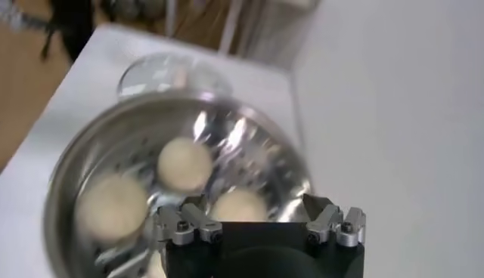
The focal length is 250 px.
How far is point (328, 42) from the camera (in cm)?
64.4
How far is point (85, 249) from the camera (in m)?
0.274
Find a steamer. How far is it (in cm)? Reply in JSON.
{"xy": [76, 159], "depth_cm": 27.3}
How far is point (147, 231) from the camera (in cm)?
30.7
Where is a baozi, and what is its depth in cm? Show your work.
Pixel: (184, 163)
Edge pixels: (160, 154), (210, 177)
Apparent size = √((210 - 160)² + (177 - 154)²) = 55 px
Physical size ≈ 7.6 cm
Distance = focal length · physical size / apparent size = 250 · 7.6 / 55 = 34.5 cm
